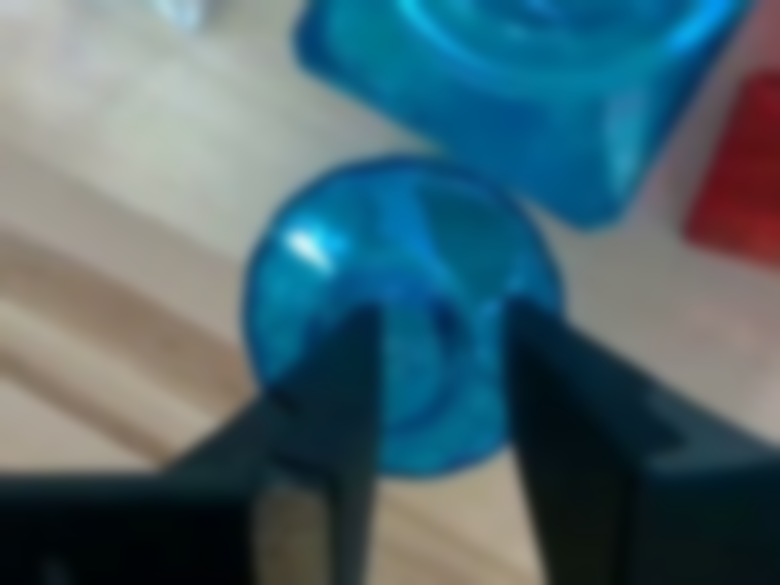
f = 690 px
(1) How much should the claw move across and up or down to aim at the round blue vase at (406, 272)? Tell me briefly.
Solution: It needs 0.006m left and 0.008m up.
